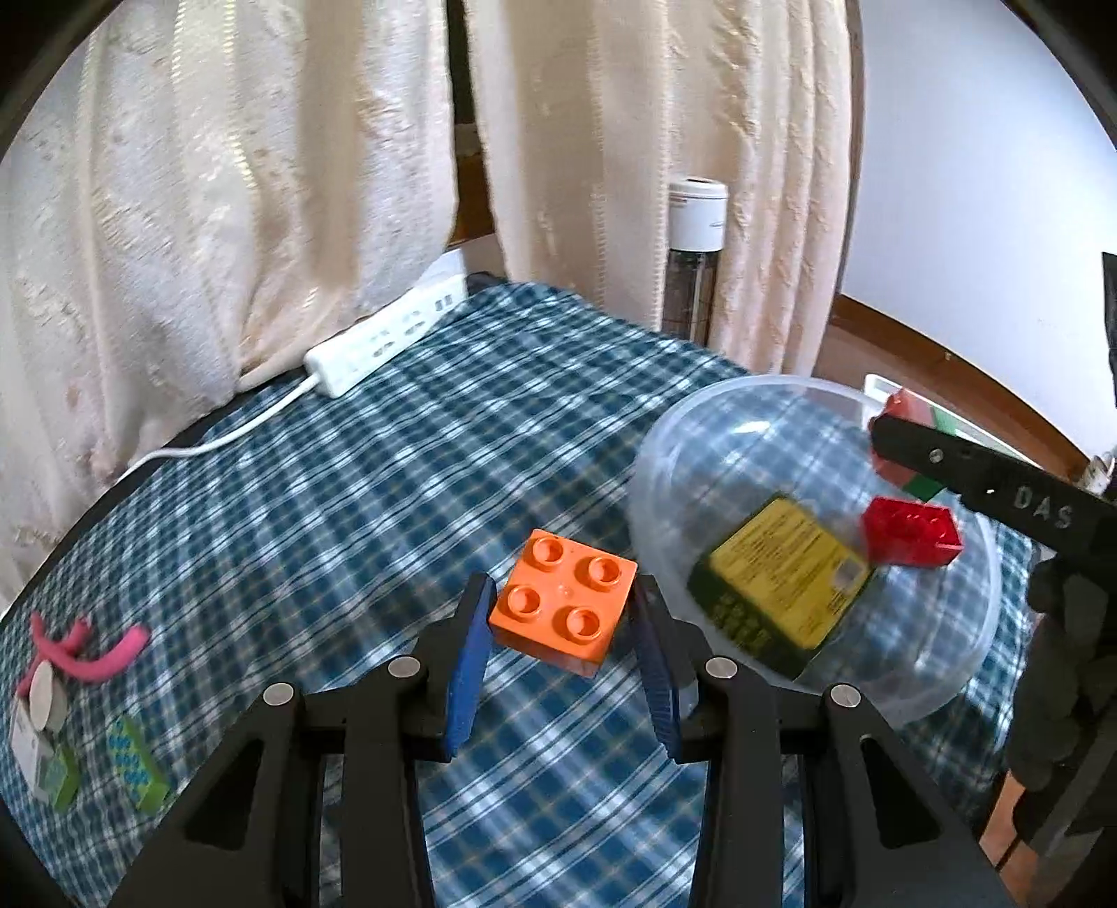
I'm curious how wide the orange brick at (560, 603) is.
3.0 centimetres
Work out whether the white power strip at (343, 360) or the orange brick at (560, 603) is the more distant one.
the white power strip
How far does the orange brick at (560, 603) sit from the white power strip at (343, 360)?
32.1 centimetres
